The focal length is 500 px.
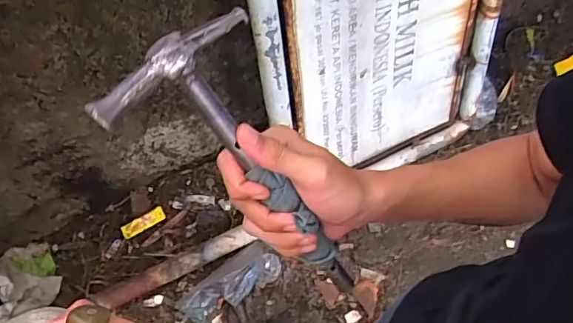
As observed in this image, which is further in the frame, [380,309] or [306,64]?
[380,309]

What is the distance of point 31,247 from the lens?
1.40 metres

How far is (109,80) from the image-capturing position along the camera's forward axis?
107.6 centimetres

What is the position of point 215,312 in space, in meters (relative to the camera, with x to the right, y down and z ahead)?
(-0.190, 0.407, 1.357)

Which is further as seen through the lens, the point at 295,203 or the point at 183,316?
the point at 183,316

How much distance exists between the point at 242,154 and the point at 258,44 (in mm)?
736

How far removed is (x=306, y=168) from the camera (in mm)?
333

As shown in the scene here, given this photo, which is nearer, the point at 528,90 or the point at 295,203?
the point at 295,203

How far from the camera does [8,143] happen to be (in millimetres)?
1089

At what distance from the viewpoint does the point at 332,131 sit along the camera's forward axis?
4.420 ft

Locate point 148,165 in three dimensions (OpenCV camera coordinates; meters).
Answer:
(-0.379, 0.011, 1.385)

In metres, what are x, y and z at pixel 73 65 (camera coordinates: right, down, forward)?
(-0.424, -0.191, 1.006)

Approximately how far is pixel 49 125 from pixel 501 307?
1018 mm

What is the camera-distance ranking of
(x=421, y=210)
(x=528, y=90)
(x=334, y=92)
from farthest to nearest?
(x=528, y=90), (x=334, y=92), (x=421, y=210)

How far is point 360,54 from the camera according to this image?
1.21 m

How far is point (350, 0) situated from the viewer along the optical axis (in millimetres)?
1091

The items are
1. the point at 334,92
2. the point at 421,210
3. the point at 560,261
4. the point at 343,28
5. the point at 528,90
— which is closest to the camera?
the point at 560,261

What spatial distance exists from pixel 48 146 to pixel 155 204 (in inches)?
14.64

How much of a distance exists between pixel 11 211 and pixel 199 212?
47.7cm

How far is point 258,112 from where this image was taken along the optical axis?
4.683 ft

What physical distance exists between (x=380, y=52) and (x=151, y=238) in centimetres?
79.1

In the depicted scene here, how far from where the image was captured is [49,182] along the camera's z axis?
1.26 metres

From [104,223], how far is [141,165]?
0.686 feet
